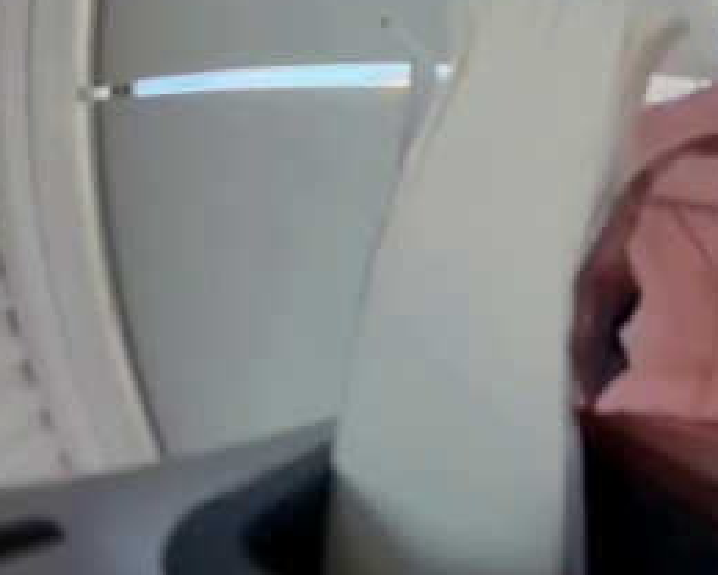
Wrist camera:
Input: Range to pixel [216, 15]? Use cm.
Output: 103.3 cm.
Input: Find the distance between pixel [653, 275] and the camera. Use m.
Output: 0.507 m.
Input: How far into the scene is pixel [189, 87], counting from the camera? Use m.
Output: 1.157 m.
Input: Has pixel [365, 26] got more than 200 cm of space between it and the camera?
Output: No.
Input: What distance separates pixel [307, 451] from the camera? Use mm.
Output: 95 mm.
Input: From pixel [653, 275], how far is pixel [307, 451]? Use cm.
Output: 60.1 cm.
